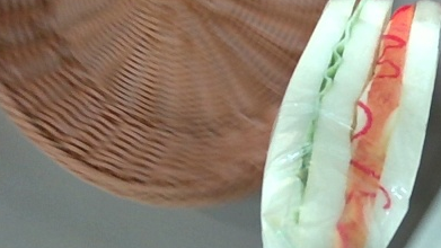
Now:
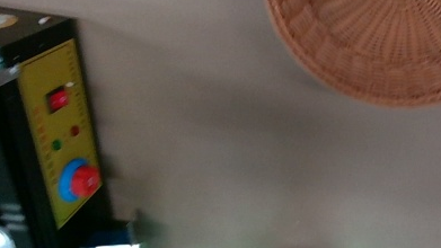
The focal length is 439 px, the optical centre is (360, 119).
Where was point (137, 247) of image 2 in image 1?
out of view
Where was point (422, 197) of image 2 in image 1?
out of view
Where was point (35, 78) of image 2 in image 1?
out of view
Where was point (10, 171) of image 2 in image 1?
out of view
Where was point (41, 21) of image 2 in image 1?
out of view
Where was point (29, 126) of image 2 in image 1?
out of view
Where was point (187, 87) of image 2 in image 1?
out of view
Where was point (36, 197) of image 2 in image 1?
out of view
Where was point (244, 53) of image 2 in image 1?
out of view
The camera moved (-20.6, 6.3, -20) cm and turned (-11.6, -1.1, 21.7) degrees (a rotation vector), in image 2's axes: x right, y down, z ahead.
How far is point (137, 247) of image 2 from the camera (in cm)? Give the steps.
Match in image 1: out of view, so can't triangulate
Depth ≈ 64.8 cm
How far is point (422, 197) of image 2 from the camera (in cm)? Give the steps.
Match in image 1: out of view, so can't triangulate
Depth ≈ 64.0 cm
